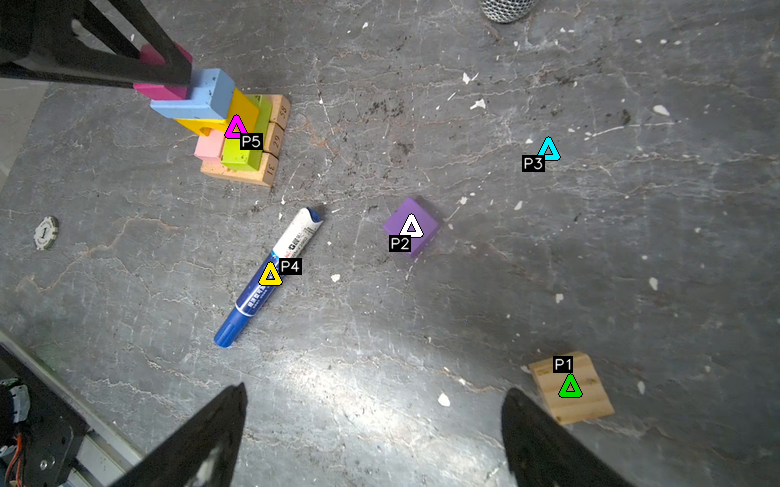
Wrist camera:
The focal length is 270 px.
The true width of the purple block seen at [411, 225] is 3.1 centimetres.
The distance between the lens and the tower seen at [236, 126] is 21.4 centimetres.
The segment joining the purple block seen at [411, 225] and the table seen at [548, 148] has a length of 10.9 centimetres.
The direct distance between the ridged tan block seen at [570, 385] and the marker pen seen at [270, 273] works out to 21.1 centimetres.
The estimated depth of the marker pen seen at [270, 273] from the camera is 21.6 centimetres.
